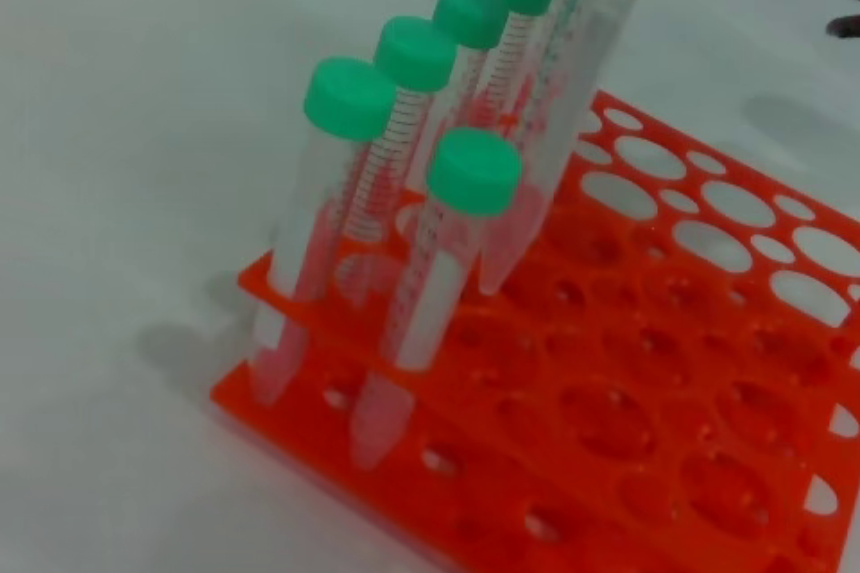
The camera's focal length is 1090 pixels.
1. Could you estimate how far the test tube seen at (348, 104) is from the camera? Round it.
10 in.
